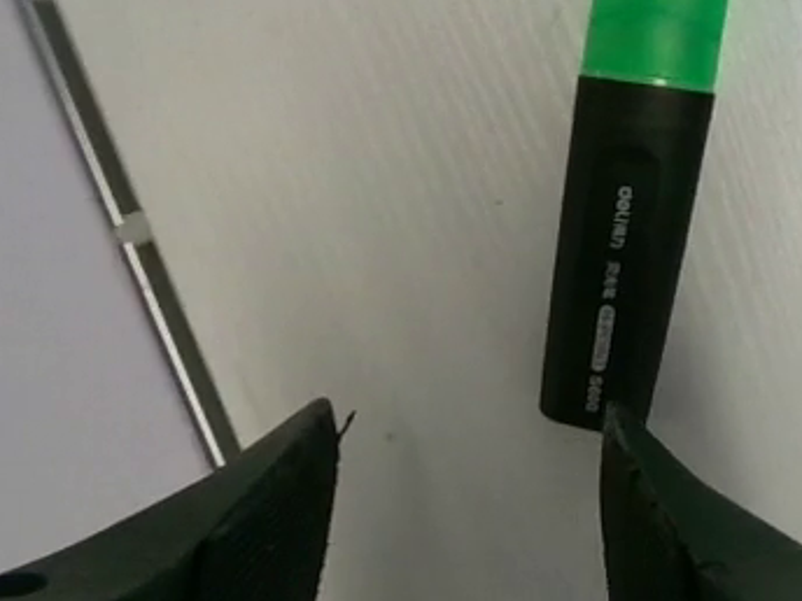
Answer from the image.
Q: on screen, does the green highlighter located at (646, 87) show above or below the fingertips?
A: The green highlighter located at (646, 87) appears above the fingertips in the picture.
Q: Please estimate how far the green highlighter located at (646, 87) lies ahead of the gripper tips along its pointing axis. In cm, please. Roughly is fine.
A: 6 cm from the fingertips.
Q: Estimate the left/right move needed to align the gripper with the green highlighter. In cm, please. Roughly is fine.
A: It comes to 3 cm right.
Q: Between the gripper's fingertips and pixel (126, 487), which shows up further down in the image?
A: Pixel (126, 487) is further down in the image.
